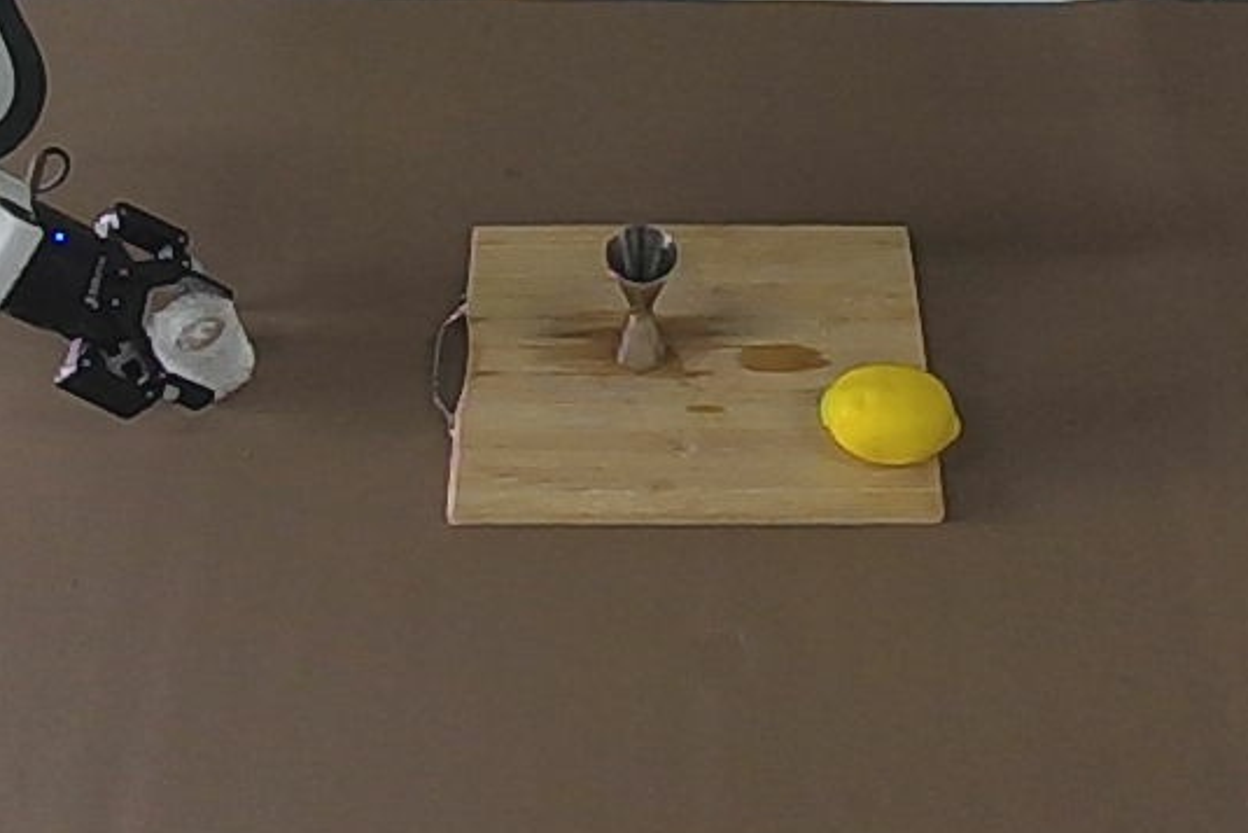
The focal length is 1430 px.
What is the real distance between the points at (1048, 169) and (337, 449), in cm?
59.0
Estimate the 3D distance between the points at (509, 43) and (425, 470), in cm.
40.8
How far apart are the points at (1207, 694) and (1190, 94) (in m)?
0.508
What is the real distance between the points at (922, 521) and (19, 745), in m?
0.579
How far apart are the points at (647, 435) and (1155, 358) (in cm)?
37.7
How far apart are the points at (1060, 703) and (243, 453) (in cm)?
56.2
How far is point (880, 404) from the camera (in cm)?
92.9
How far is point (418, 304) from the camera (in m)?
1.057
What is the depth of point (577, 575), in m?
0.933
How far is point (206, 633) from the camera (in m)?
0.907
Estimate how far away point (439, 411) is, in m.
0.998
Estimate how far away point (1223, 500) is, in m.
0.968
